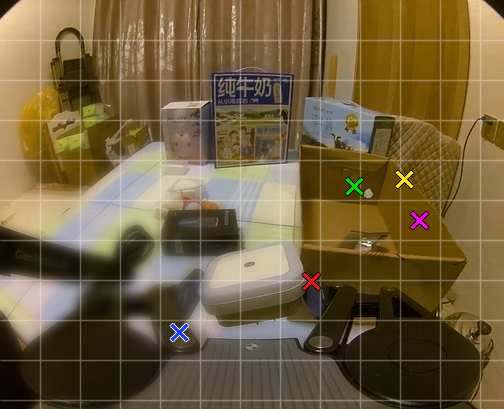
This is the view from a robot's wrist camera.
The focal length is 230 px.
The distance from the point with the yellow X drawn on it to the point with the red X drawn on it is thirty-eight centimetres.
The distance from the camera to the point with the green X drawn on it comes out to fifty centimetres.
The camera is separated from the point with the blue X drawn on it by six centimetres.
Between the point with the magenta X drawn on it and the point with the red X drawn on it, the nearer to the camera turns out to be the point with the red X drawn on it.
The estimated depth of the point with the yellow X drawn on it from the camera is thirty-eight centimetres.
